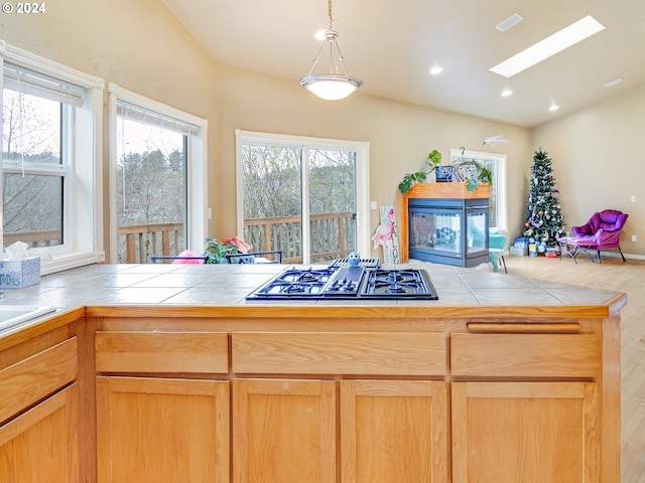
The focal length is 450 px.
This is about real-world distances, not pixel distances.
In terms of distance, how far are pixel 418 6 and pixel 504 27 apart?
3.98 ft

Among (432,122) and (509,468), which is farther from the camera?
(432,122)

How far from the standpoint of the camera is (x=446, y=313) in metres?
1.42

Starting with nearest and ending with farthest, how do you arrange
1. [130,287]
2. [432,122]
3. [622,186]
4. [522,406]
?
[522,406]
[130,287]
[432,122]
[622,186]

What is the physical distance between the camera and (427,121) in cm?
698

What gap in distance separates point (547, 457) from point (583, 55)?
596 cm

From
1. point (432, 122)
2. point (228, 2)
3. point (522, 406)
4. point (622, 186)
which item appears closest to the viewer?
point (522, 406)

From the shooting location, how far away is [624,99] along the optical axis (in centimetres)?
807

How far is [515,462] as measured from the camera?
4.71 ft

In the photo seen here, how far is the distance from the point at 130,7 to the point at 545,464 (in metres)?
3.44

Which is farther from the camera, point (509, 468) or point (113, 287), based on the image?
point (113, 287)

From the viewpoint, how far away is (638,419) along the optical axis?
8.01 feet

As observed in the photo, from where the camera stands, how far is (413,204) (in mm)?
6641

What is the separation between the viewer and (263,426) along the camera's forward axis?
4.85 feet

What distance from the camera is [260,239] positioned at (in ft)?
16.7

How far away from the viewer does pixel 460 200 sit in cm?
606

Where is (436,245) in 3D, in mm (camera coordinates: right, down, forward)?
(1651, 51, 6453)

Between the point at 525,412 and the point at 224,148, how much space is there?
3.94 meters

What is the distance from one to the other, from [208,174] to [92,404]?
120 inches

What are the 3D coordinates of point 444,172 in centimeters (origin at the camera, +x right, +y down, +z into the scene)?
(174, -98, 634)

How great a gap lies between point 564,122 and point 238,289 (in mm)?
9253

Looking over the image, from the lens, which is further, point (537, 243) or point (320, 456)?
point (537, 243)

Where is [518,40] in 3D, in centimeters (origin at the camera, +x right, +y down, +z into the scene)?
(214, -219, 488)
